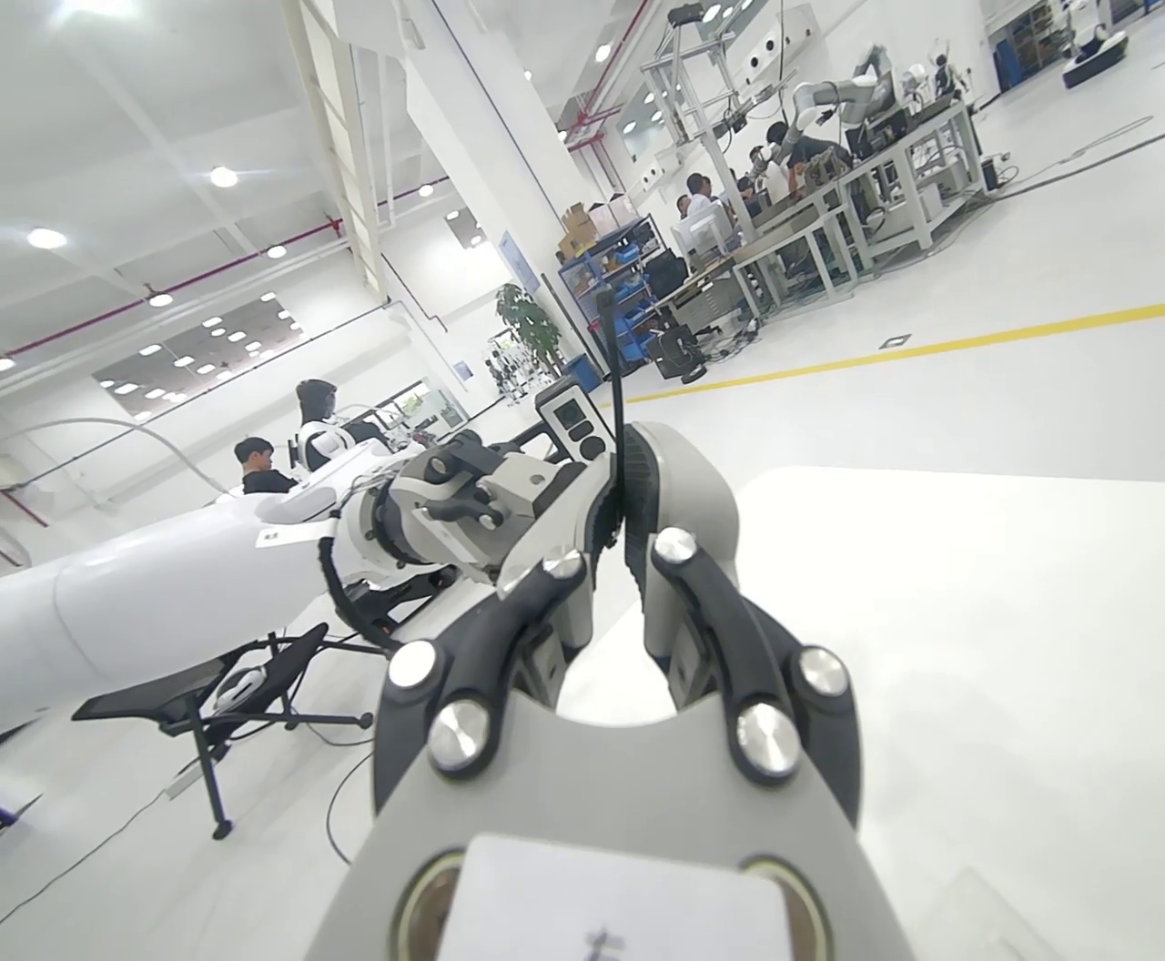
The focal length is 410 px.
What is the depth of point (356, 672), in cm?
229.1
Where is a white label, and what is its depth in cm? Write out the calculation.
Location: (528, 899)
Opposite edges: (454, 897), (782, 897)
Span in pixels = 782 - 454 = 328 px
True span: about 3.5 cm
Depth = focal length * true span / span in pixels = 410 * 3.5 / 328 = 4.4 cm
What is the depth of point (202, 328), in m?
4.984
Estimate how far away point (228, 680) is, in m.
1.853
